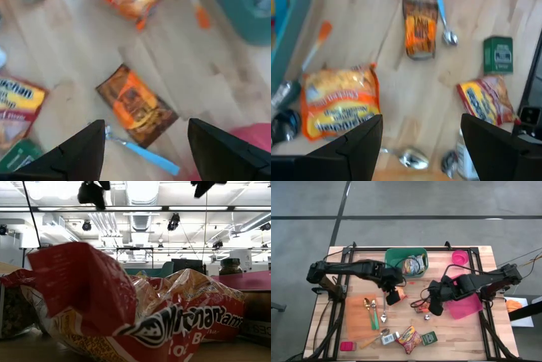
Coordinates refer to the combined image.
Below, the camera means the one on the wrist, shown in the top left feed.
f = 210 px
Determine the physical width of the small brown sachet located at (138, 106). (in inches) 2.7 inches
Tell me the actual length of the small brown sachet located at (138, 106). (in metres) 0.119 metres
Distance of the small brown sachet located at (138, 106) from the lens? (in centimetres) 32.1 centimetres
